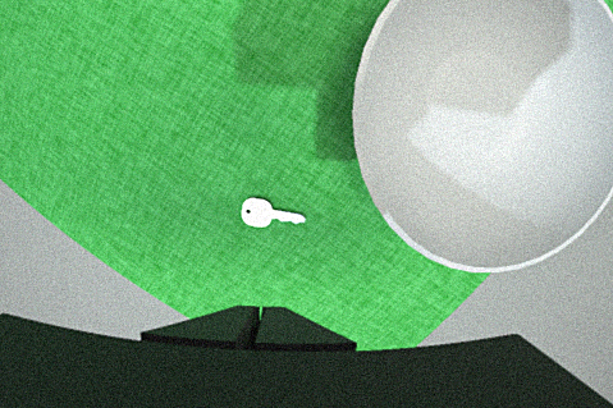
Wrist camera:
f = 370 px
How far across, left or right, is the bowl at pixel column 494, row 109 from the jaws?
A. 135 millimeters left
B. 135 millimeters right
B
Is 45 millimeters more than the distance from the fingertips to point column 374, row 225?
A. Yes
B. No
B
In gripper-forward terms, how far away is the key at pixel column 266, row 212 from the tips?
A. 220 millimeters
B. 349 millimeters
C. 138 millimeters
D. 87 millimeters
D
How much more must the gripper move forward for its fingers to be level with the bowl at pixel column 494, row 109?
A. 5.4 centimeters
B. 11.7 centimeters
A
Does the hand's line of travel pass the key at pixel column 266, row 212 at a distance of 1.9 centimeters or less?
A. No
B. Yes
A
